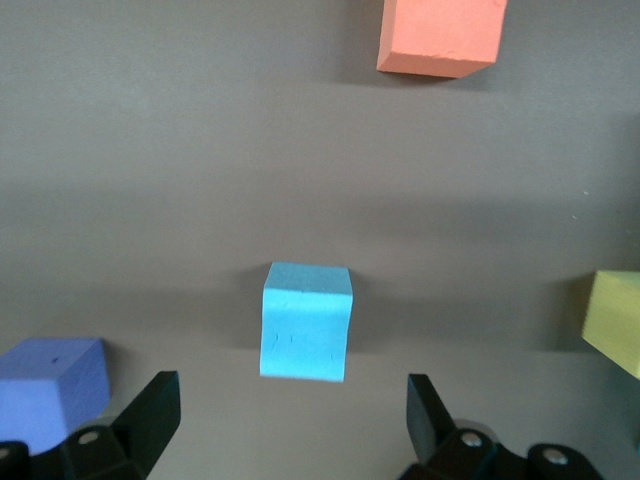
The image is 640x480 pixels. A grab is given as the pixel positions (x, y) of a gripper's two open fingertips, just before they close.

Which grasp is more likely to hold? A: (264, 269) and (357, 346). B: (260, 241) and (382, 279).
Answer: A

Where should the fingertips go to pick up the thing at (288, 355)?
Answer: [[252, 312], [359, 320]]

